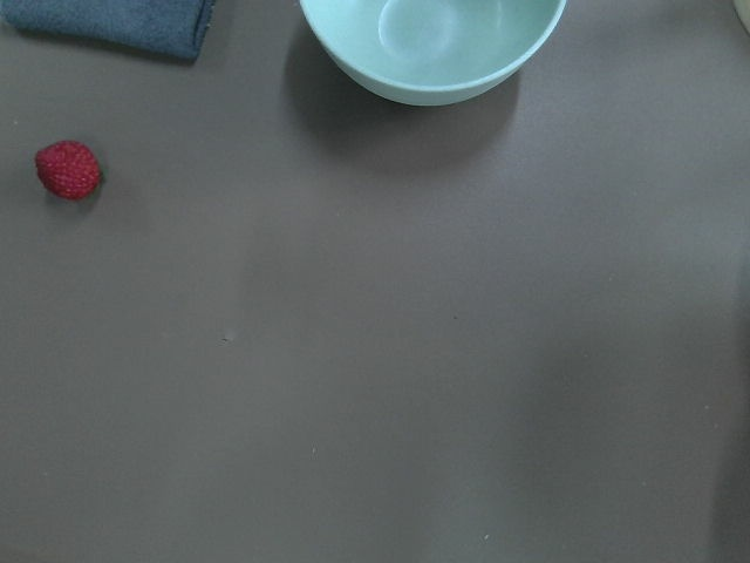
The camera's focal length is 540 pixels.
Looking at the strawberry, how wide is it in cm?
3 cm
